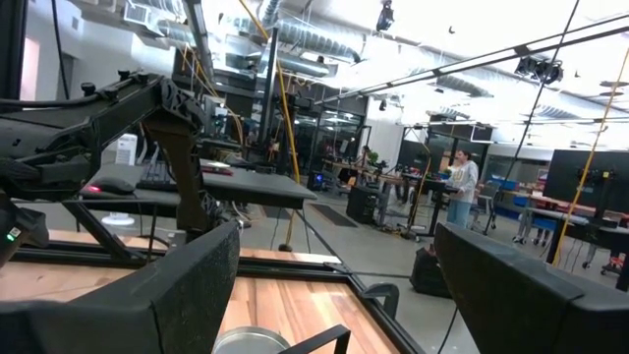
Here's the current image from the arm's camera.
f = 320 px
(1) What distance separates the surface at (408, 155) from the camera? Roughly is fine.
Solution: 4.44 metres.
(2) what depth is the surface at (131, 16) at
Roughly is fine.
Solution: 4.12 metres.
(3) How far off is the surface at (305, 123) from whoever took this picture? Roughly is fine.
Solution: 5.10 metres.
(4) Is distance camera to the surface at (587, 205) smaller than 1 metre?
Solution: No.
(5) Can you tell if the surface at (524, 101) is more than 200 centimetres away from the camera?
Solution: Yes.
